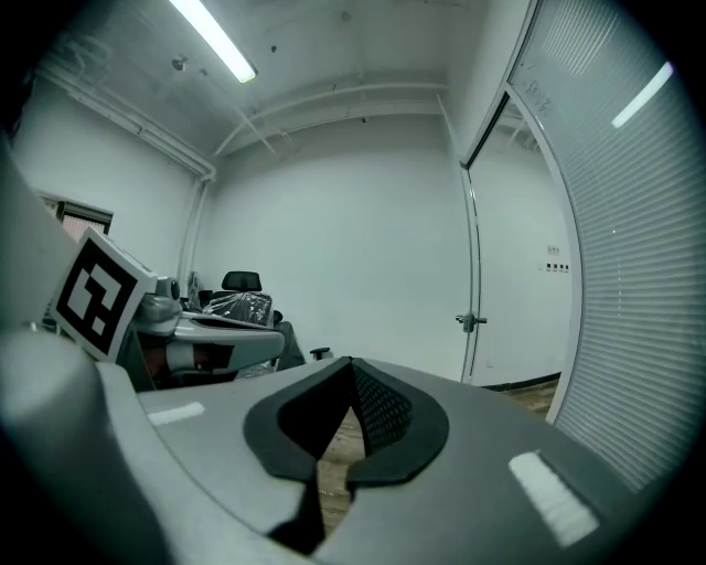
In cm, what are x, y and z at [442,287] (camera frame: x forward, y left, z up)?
(134.2, -77.4, -7.5)

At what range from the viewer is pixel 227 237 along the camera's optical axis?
191.9 cm

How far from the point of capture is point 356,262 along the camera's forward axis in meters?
1.54

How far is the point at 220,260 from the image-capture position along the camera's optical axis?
6.297 ft

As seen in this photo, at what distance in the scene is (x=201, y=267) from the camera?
199.3 centimetres

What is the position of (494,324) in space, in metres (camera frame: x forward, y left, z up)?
(1.106, -1.164, -0.381)

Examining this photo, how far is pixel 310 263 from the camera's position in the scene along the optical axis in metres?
1.64

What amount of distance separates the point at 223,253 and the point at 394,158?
243.6cm

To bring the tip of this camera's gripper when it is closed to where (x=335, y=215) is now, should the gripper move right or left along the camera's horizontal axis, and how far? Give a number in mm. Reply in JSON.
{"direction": "left", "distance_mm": 172}

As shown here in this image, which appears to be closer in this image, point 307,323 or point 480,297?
point 480,297

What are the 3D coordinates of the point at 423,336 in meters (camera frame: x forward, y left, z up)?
(1.365, -0.613, -0.505)

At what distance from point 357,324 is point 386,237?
2.776 feet

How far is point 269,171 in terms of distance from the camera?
1.87m

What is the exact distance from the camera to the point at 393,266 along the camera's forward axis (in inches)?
57.43

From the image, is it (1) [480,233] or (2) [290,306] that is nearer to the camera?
(1) [480,233]

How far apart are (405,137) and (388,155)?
1.163ft

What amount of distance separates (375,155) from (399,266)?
1.29 metres

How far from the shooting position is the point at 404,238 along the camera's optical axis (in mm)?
1455

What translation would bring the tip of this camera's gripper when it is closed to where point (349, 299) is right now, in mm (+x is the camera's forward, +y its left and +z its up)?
(1426, 34, -140)

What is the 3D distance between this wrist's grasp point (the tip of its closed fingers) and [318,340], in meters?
1.61

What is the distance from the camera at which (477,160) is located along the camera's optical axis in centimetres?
105.4

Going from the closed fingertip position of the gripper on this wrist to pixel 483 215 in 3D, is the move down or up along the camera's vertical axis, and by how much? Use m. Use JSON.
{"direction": "up", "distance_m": 0.561}

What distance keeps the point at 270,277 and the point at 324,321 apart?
78.7 cm

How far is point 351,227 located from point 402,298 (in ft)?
2.69
